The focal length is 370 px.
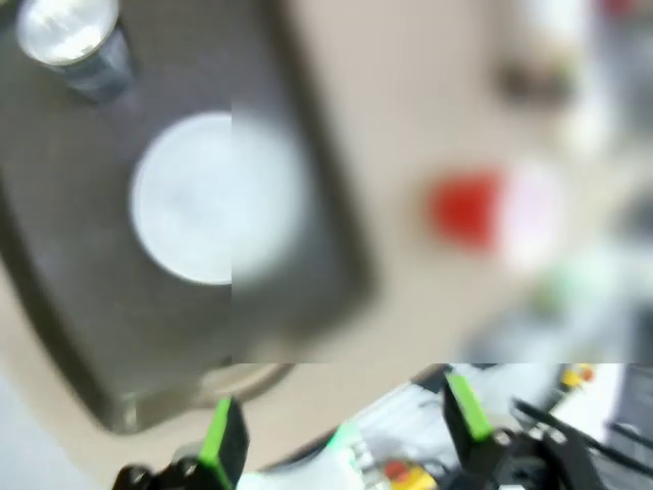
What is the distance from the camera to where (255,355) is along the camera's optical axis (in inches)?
12.75

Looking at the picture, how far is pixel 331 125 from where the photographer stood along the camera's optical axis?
1.027 ft

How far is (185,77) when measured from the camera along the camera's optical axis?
0.836 ft

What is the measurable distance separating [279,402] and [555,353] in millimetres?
793

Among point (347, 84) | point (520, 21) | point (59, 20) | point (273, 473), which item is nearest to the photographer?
point (59, 20)

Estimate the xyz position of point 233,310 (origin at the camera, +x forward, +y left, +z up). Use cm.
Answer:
(30.8, 8.0, -5.1)

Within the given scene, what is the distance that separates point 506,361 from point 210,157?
731 mm

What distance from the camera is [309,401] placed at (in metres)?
0.358

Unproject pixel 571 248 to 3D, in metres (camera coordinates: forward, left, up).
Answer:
(0.512, -0.401, 0.004)

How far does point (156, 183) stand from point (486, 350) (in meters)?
0.659

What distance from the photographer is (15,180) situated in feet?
0.698

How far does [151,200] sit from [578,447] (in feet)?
0.834

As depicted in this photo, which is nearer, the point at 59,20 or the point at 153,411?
the point at 59,20

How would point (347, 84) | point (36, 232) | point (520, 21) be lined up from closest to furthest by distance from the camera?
point (36, 232)
point (347, 84)
point (520, 21)

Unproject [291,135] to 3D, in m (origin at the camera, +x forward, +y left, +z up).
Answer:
(0.299, 0.029, 0.097)

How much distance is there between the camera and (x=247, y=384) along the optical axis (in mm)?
310

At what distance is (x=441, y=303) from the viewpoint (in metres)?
0.407

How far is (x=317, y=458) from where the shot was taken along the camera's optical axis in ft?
1.664

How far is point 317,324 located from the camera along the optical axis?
33.5 centimetres

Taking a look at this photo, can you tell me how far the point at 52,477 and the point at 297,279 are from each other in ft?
1.122

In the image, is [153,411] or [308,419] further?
[308,419]

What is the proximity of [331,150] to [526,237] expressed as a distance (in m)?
0.204
